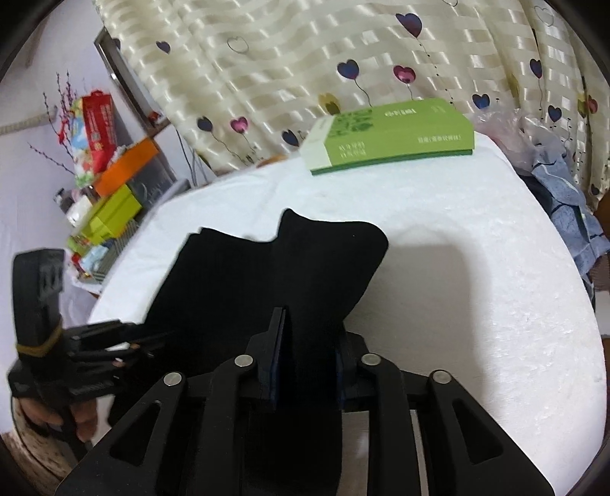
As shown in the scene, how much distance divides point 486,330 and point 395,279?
81mm

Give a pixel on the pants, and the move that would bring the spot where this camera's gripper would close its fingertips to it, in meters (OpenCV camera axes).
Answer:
(267, 275), offset (-0.031, -0.021, 0.066)

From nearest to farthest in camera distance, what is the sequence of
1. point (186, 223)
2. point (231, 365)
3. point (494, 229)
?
point (231, 365), point (494, 229), point (186, 223)

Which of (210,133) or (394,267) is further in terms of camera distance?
(210,133)

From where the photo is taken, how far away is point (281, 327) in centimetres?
9.6

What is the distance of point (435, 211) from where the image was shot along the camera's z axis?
0.195 metres

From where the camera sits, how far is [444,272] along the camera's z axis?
0.503ft

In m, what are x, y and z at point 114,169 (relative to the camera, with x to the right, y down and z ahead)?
(-0.569, -0.262, 0.507)

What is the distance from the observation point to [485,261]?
0.468 ft

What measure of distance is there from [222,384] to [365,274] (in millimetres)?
107

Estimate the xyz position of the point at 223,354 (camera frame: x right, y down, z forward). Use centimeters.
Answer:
(-6.0, 7.5, 16.1)

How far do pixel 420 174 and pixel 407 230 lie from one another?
9.4cm

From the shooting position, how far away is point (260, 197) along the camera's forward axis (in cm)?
33.9

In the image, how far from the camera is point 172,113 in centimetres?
39.9

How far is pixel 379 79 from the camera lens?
1.181ft

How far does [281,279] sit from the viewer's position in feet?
0.602

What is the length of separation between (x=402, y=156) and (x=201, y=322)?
291mm

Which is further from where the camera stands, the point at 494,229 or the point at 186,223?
the point at 186,223
